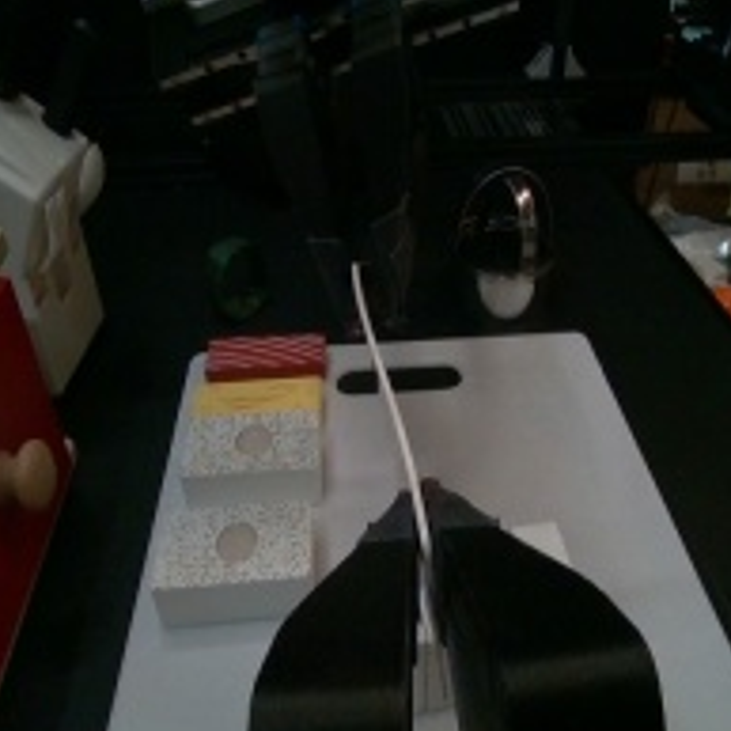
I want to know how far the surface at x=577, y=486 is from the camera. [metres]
0.332 m
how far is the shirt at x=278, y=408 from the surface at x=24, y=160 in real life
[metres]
I can't spot any shirt.
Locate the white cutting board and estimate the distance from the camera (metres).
x=573, y=494, 0.329 m
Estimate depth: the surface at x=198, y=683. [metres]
0.266 m
